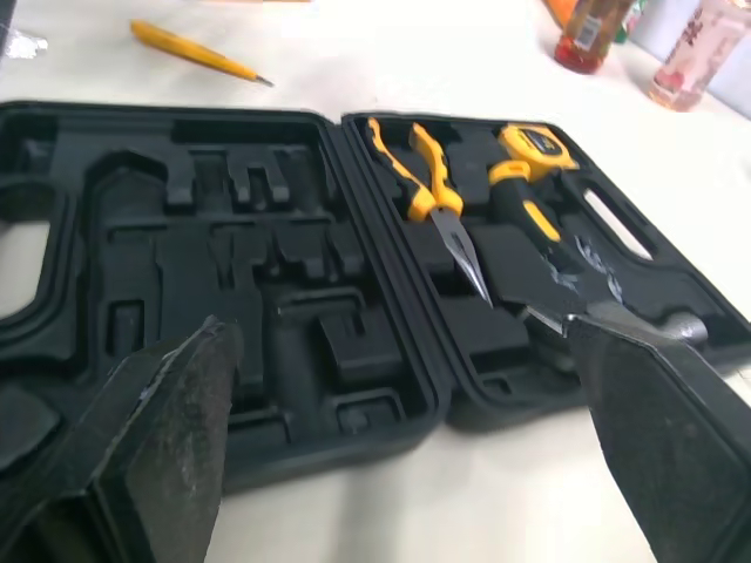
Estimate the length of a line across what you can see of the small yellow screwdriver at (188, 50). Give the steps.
Actual size ≈ 13.5 cm
Opposite edges: (130, 26), (272, 86)
Apparent size = √((272 - 130)² + (86 - 26)²) = 154 px
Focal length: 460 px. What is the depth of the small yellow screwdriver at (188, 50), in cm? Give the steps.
Depth = focal length × actual size / apparent size = 460 × 13.5 / 154 = 40.3 cm
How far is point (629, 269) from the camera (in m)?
0.273
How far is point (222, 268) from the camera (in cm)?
22.1
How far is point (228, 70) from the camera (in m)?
0.386
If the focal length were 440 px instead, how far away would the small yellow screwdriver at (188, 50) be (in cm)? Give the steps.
Depth = focal length × actual size / apparent size = 440 × 13.5 / 154 = 38.6 cm
